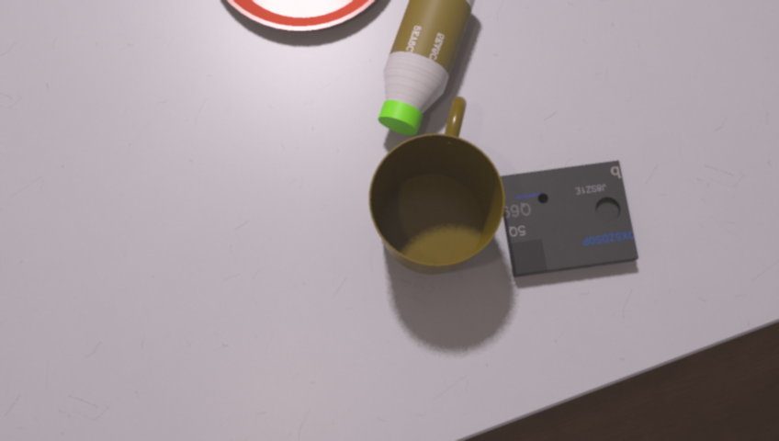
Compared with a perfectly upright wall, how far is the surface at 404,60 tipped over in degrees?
68

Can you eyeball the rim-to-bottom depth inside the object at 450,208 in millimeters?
77

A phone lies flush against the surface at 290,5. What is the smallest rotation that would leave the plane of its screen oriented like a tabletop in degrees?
0

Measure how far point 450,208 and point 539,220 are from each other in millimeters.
65

